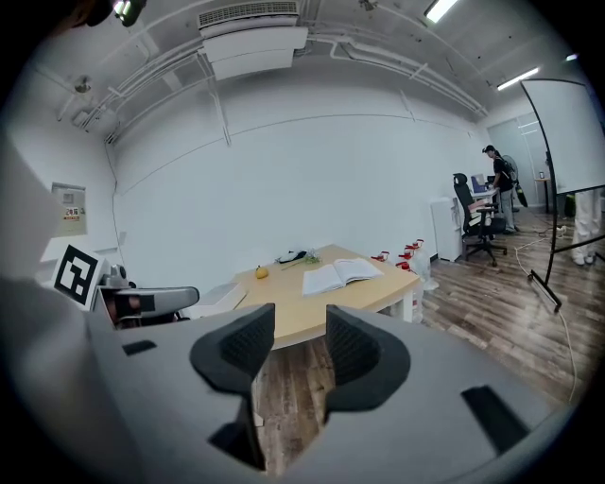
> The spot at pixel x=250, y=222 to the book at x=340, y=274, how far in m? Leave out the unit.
0.98
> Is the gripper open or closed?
The gripper is open.
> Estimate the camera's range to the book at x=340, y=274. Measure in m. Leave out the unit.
0.64
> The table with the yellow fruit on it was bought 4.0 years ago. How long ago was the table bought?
The table was bought 4.0 years ago.
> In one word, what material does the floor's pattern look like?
Wood
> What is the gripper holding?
The gripper isn't holding anything.
